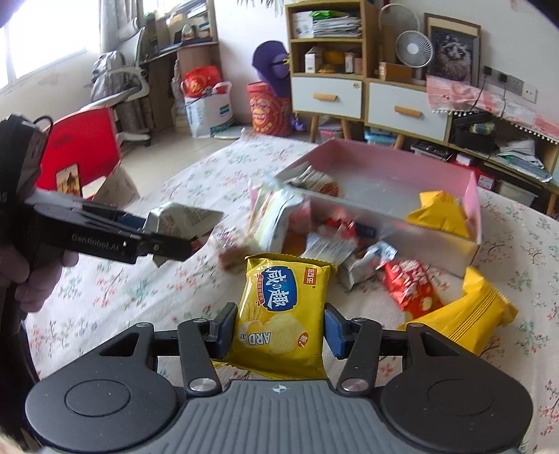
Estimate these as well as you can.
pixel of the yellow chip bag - (x=283, y=307)
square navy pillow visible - False.
